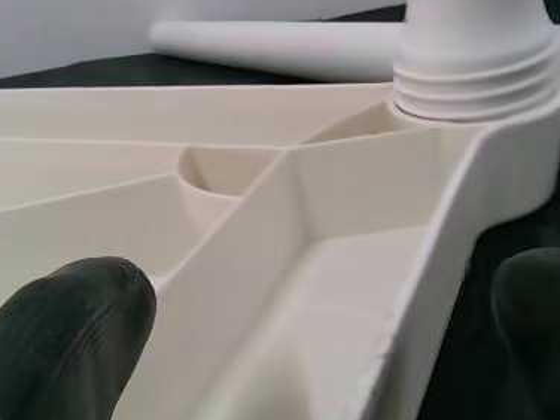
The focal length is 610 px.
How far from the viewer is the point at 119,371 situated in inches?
3.42

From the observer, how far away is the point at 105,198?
19.1 cm

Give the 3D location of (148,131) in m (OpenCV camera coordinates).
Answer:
(-0.056, -0.033, 0.253)

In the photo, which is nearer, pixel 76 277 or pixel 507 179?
pixel 76 277

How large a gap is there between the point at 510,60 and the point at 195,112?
12.2cm

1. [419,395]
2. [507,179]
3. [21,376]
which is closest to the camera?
[21,376]

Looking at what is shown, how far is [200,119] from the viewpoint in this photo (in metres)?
0.242

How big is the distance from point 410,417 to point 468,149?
0.074 metres

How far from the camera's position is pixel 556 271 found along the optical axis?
0.087m

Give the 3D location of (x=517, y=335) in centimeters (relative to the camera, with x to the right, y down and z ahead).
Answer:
(3.7, 2.0, 9.4)

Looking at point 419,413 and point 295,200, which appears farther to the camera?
point 295,200

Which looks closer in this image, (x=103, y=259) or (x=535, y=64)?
(x=103, y=259)

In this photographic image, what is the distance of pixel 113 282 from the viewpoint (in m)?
0.086

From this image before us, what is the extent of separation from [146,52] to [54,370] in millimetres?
439

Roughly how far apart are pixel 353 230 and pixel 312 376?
0.192ft

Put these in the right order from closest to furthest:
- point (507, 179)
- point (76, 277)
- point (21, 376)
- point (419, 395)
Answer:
1. point (21, 376)
2. point (76, 277)
3. point (419, 395)
4. point (507, 179)

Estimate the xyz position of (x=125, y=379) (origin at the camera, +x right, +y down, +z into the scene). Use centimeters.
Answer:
(-2.4, 2.6, 9.1)

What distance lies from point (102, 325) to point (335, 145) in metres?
0.118

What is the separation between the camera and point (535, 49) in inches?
6.74

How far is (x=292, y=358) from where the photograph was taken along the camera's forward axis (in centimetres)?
15.7

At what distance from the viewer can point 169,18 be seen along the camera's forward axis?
45.8 cm

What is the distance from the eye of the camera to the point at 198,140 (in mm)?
242

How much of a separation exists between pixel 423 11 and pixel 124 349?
0.137m
